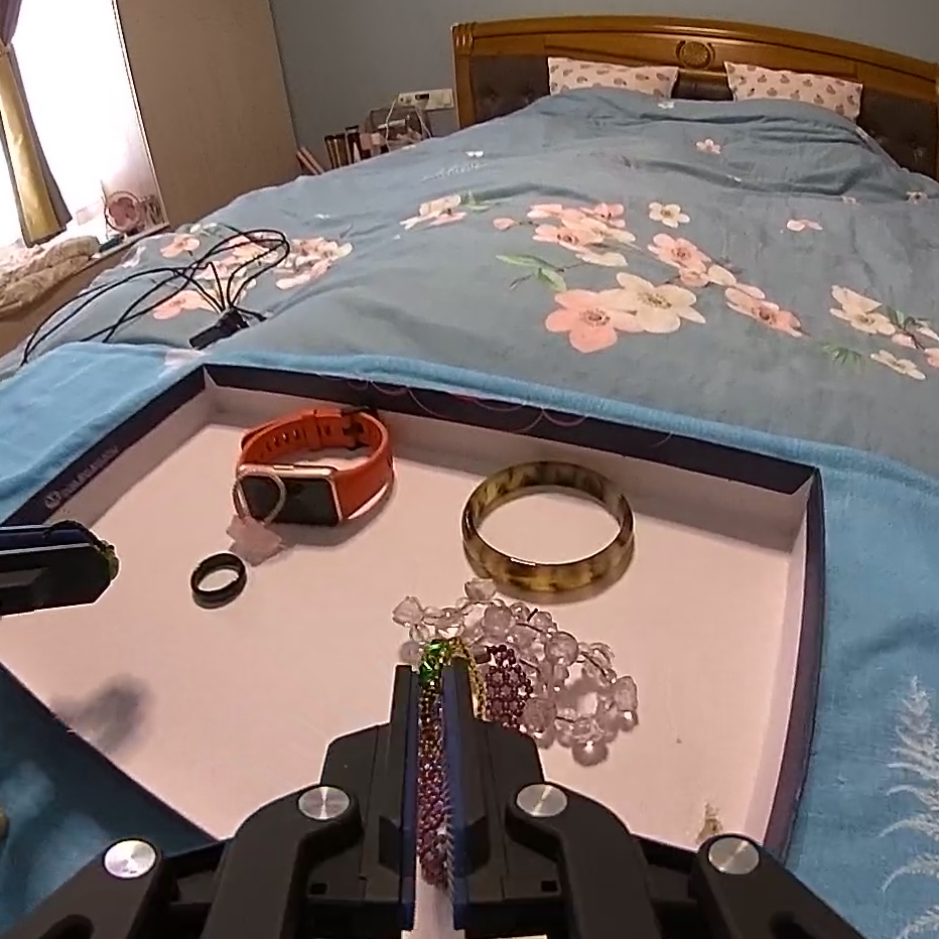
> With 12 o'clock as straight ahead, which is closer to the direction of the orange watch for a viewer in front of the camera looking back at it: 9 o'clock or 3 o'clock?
3 o'clock
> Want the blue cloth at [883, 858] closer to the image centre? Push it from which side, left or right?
right
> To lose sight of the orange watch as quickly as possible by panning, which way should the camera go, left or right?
right
